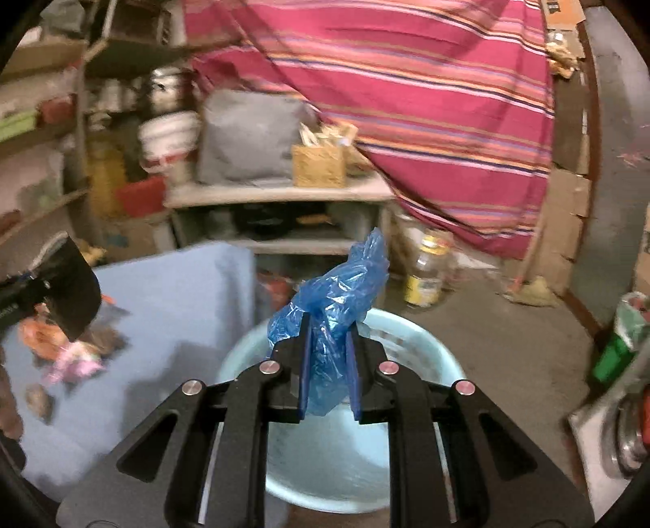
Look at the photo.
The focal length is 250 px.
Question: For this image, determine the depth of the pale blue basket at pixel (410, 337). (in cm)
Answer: Relative to the camera, the pale blue basket at pixel (410, 337) sits at a depth of 29.0 cm.

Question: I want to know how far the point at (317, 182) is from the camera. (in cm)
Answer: Along the camera's viewing axis, the point at (317, 182) is 71.8 cm out.

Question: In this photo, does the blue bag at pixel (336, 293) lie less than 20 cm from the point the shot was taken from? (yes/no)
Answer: yes

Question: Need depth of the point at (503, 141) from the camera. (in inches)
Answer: The distance between the lens and the point at (503, 141) is 32.9 in.

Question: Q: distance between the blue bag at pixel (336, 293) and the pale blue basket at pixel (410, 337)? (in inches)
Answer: The pale blue basket at pixel (410, 337) lies at a distance from the blue bag at pixel (336, 293) of about 8.5 in.

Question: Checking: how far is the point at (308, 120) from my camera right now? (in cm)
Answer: The point at (308, 120) sits 74.2 cm from the camera.

